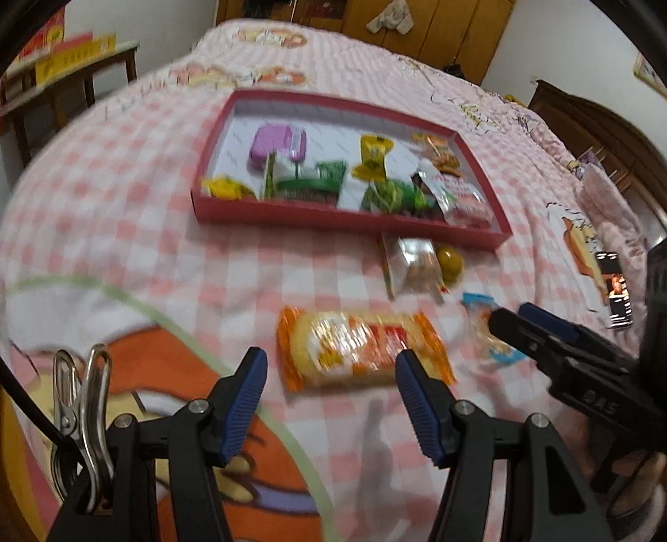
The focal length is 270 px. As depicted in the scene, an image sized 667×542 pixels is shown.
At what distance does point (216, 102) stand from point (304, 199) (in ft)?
0.683

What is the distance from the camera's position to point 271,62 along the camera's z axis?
50.1 cm

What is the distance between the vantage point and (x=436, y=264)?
0.188 m

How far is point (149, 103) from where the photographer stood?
0.244 metres

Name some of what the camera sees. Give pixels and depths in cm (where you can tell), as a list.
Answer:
- red tray (340, 214): 17.9 cm
- dark headboard (606, 136)
- phone (617, 288)
- blue-edged clear packet (486, 335)
- orange-yellow cracker packet (363, 350): 13.8 cm

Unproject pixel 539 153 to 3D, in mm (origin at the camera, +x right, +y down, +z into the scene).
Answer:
(718, -420, 679)

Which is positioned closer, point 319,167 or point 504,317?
point 504,317

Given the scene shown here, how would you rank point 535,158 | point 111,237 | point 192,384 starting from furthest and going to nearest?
point 535,158 → point 111,237 → point 192,384

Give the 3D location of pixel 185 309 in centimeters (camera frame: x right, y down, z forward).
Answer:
(-9.0, 2.3, 14.6)

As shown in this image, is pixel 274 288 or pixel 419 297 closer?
pixel 274 288

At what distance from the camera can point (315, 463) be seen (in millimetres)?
110

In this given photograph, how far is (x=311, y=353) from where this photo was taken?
134mm

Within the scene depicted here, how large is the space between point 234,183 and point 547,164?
0.925 meters

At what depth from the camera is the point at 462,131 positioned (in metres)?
0.457

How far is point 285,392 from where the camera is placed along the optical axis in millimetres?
137

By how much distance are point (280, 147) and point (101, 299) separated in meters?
0.182

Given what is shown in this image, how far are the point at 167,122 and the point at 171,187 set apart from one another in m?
0.113

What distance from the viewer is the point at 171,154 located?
0.614 feet
